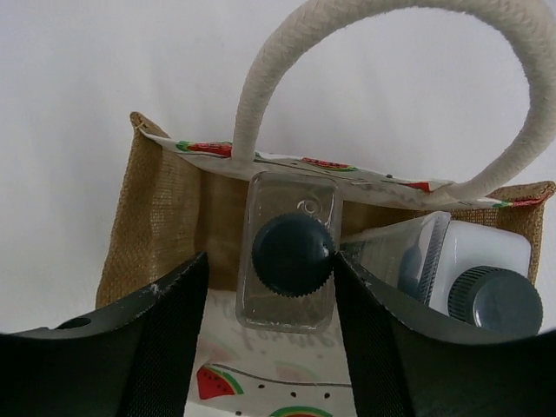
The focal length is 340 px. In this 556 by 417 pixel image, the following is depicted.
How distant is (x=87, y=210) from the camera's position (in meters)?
0.310

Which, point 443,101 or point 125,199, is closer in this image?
point 125,199

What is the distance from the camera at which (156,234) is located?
0.634 ft

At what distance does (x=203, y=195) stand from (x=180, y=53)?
0.140m

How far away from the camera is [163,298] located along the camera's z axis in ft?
0.307

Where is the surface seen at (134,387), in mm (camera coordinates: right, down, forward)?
(-30, 37, 71)

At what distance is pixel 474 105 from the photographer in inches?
13.25

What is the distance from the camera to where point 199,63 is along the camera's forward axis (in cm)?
32.3

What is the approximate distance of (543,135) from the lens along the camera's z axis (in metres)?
0.111

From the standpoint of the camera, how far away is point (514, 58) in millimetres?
345

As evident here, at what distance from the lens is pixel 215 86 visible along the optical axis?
0.322m

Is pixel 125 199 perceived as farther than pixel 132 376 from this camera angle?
Yes

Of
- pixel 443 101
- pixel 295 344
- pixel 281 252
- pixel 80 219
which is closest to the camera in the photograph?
pixel 281 252

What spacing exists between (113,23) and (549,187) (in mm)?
373

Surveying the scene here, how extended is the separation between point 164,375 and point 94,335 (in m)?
0.034

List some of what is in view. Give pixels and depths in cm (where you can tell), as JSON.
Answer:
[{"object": "clear whitish bottle", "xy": [293, 252]}, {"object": "slim grey container", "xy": [400, 256]}, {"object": "dark cap", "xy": [495, 300], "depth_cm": 14.5}]

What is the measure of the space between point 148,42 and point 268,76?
0.279m

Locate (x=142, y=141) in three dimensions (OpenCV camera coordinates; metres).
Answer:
(-0.066, -0.034, 0.164)
